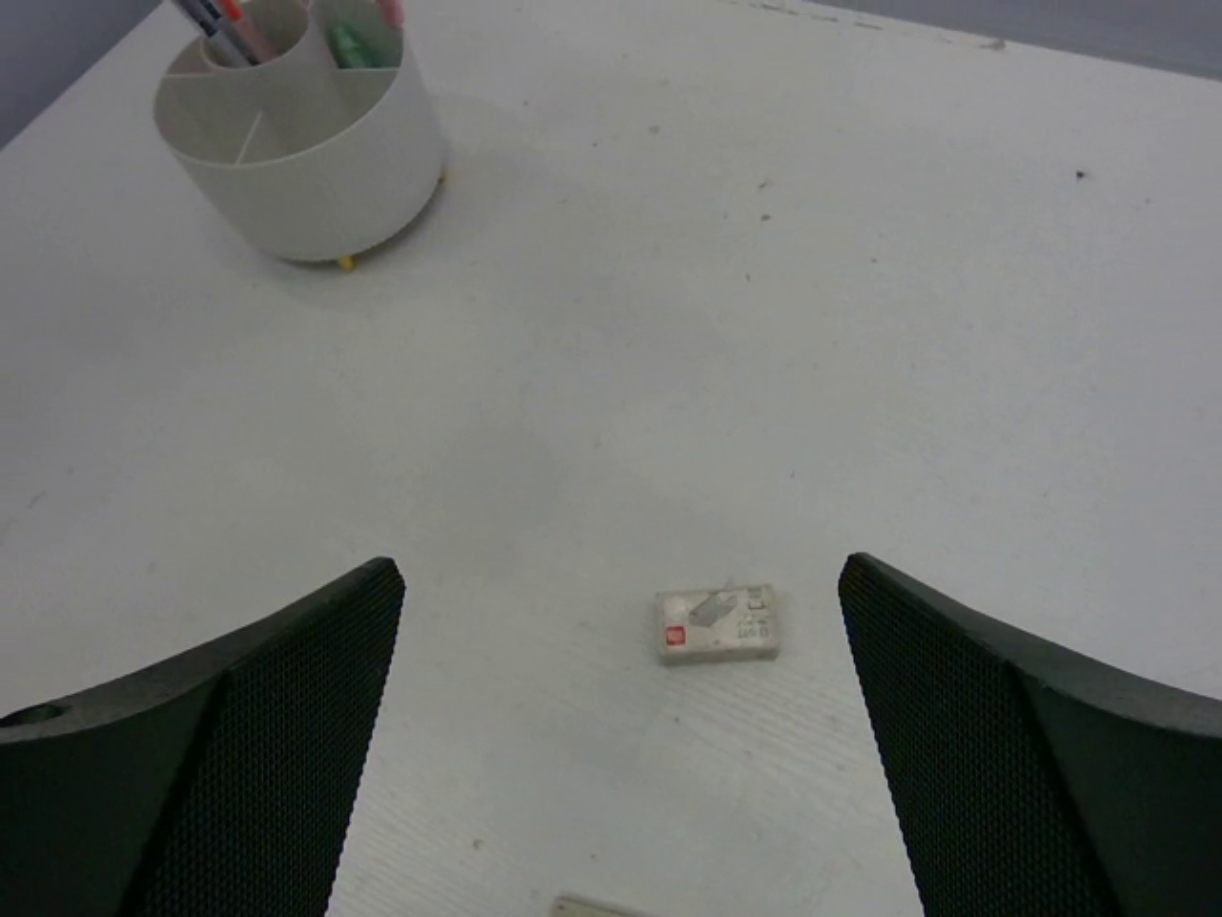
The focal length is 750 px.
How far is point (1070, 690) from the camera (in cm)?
8.1
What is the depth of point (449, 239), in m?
0.478
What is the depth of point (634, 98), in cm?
51.9
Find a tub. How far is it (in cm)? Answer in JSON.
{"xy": [302, 125], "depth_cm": 41.7}
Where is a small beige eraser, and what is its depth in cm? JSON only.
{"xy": [716, 625], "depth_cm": 33.5}
